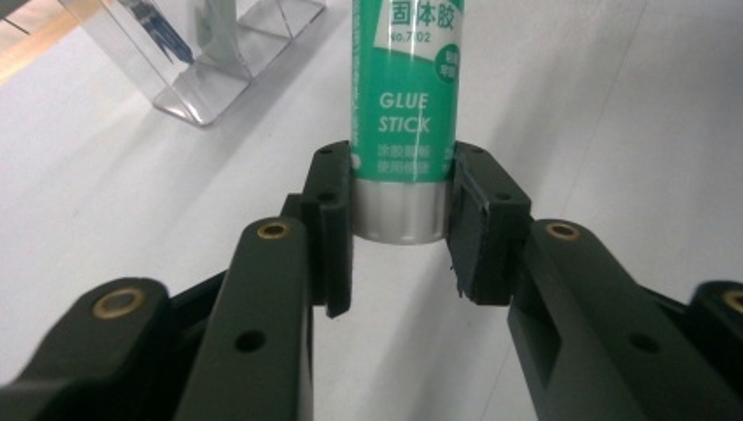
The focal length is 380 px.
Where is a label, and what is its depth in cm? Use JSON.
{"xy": [405, 30], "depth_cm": 8.7}
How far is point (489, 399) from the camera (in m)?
0.129
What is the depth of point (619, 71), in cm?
19.2
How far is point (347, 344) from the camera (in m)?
0.147
